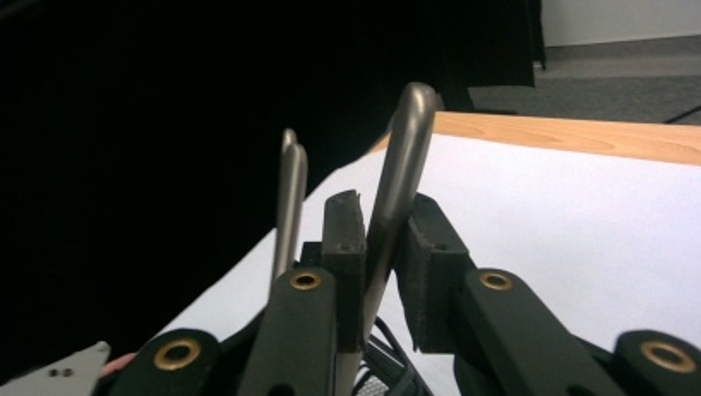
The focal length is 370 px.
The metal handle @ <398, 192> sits 8.8cm from the camera.
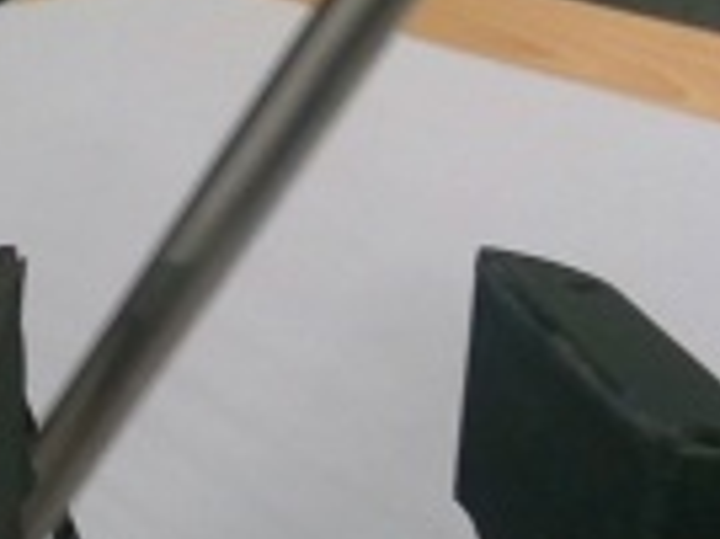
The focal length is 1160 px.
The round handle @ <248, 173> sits 11.0cm from the camera.
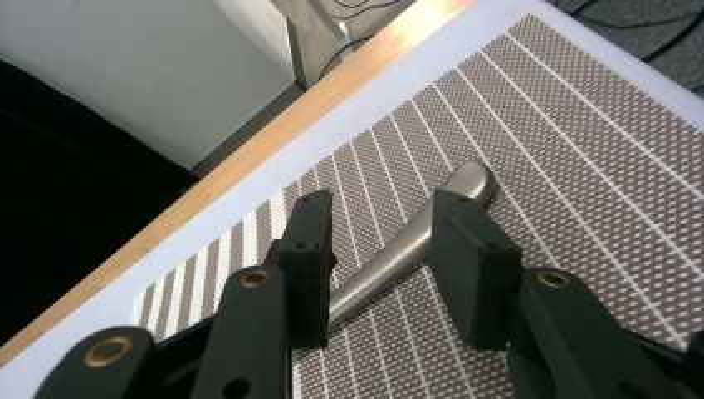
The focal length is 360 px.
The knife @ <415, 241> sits 13.0cm from the camera.
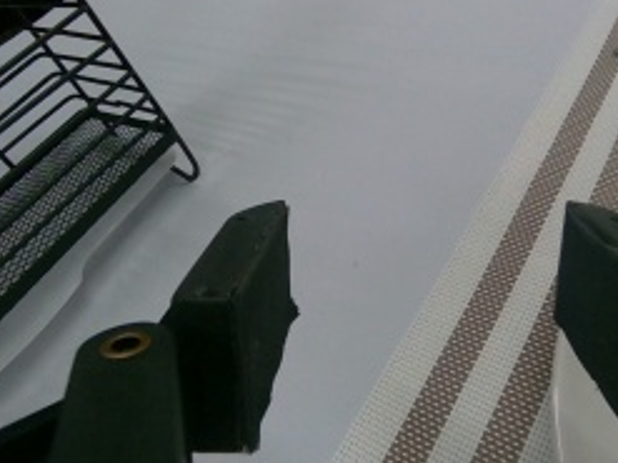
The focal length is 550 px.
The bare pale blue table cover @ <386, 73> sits 28.4cm from the camera.
